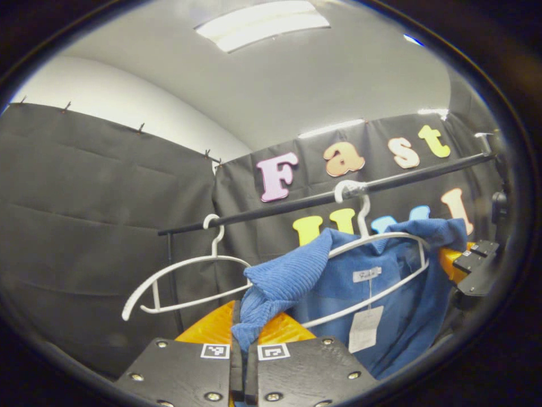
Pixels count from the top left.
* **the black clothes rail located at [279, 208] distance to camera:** 0.309 meters
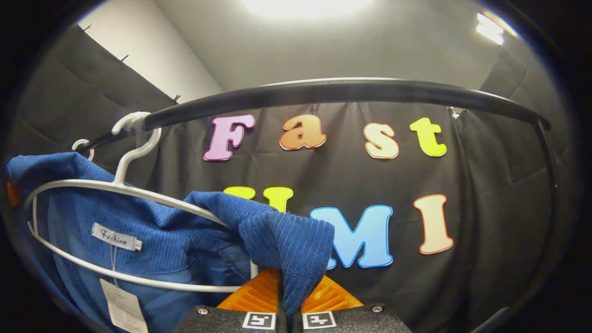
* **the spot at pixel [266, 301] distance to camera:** 0.079 meters
